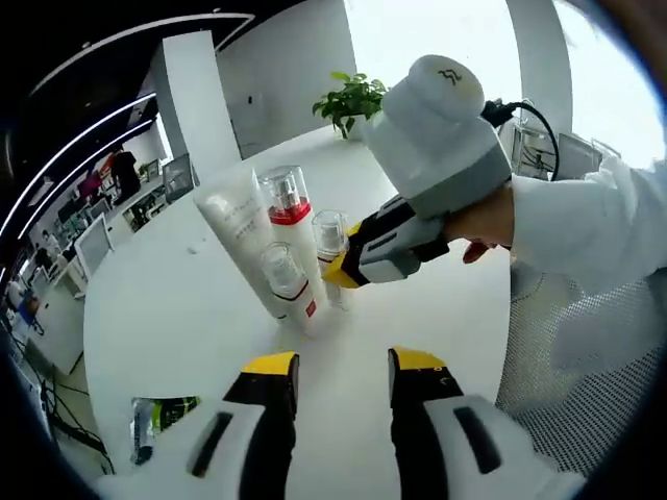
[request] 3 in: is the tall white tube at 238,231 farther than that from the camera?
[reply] yes
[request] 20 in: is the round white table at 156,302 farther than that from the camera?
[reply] no
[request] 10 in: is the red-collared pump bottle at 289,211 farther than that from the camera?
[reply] no
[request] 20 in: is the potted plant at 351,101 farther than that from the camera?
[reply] yes
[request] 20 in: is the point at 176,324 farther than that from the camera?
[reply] no
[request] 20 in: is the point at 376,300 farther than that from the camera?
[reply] no
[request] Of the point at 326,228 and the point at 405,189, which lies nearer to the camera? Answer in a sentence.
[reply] The point at 405,189 is in front.
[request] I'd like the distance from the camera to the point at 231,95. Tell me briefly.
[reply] 100.8 in.
